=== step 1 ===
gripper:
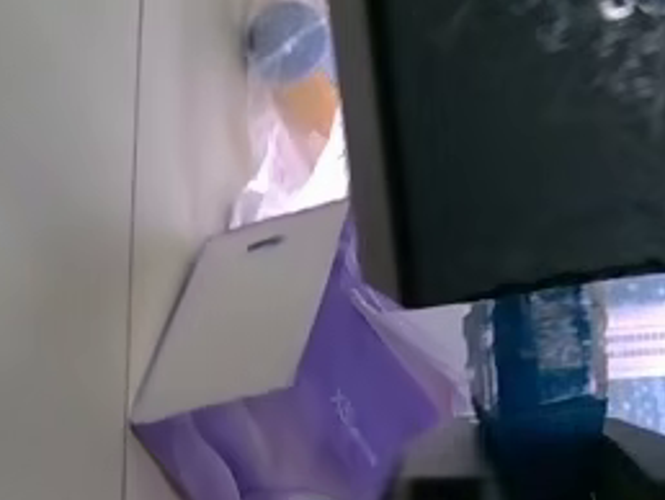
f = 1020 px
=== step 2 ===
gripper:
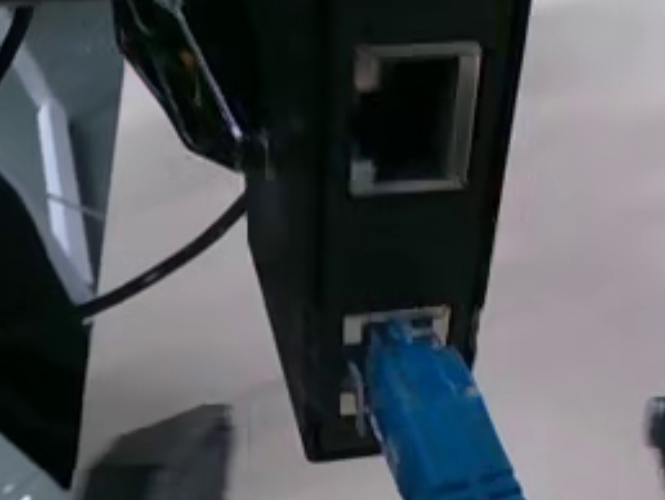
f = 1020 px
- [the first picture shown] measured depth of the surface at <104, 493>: 11.3 inches.
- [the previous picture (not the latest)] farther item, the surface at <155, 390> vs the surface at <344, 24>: The surface at <155, 390>.
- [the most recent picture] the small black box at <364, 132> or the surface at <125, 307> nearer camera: The small black box at <364, 132>.
